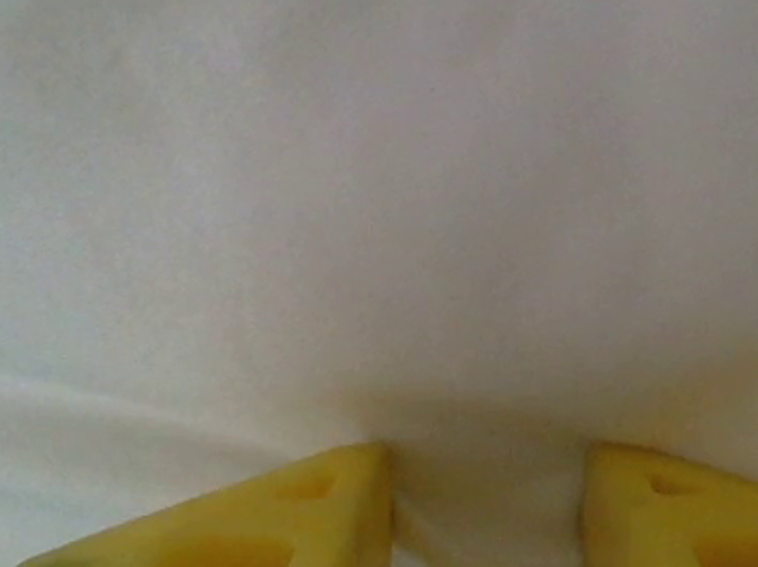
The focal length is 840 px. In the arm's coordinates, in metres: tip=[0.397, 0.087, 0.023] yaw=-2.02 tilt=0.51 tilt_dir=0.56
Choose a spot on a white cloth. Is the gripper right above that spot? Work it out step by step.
White cloth: at (482, 65)
Where the gripper would land: (494, 478)
Gap right in the image ≈ -0.003 m
Gap up in the image ≈ 0.045 m
Image right, in the arm's axes = (cos(yaw), sin(yaw)) = (cos(-2.02), sin(-2.02)) = (-0.434, -0.901)
Image up, in the arm's axes = (-sin(yaw), cos(yaw)) = (0.901, -0.434)
Move = gap right × image right + gap up × image up = -0.003 × (-0.434, -0.901) + 0.045 × (0.901, -0.434) = (0.042, -0.017) m
Goal = tip + move = (0.397, 0.087) + (0.042, -0.017) = (0.439, 0.070) m
Length of the move = √(0.042² + (-0.017)²) = 0.045 m
Lined up (within 0.02 m)? 0.045 ≥ 0.02, so no
